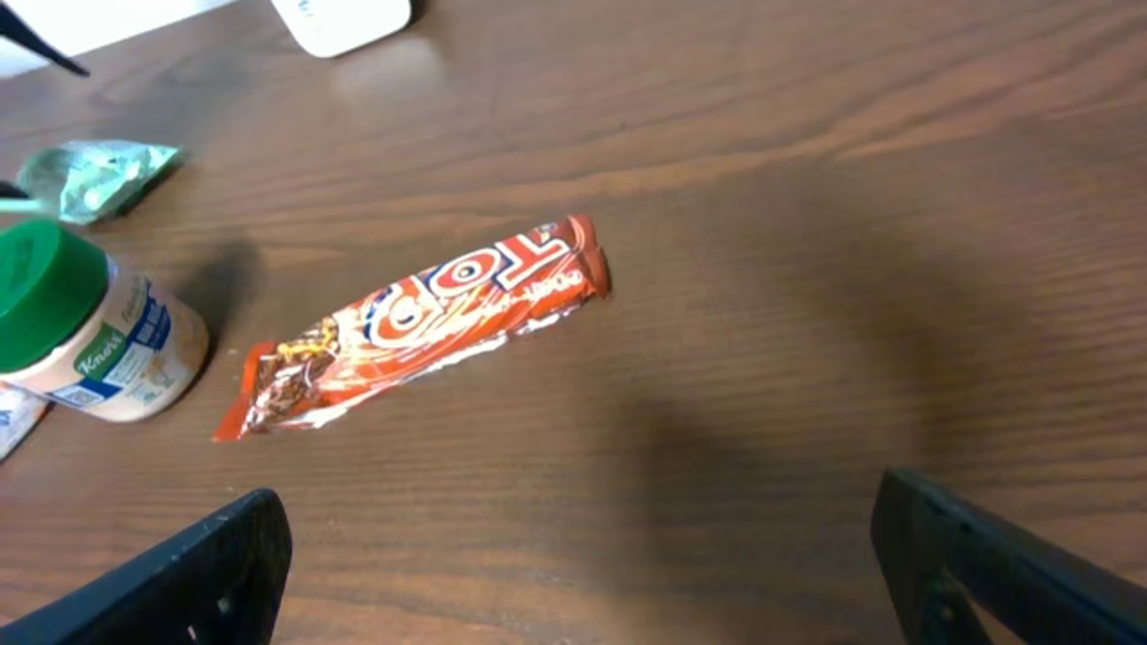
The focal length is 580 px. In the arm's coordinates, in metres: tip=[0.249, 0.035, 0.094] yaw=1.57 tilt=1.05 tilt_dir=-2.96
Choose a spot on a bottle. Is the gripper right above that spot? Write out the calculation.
Bottle: at (104, 341)
Spot straight below the gripper: (666, 616)
Offset right in the picture ≈ -0.220 m
Offset up in the picture ≈ 0.102 m
Picture right, in the arm's axes = (cos(yaw), sin(yaw)) = (cos(1.57), sin(1.57)) = (0.001, 1.000)
Picture up, in the arm's axes = (-sin(yaw), cos(yaw)) = (-1.000, 0.001)
Move = offset right × picture right + offset up × picture up = -0.220 × (0.001, 1.000) + 0.102 × (-1.000, 0.001) = (-0.102, -0.220) m
New position = tip + move = (0.249, 0.035) + (-0.102, -0.220) = (0.147, -0.185) m
Distance to move = √((-0.102)² + (-0.220)²) = 0.242 m
Lined up (within 0.02 m)? 0.242 ≥ 0.02, so no
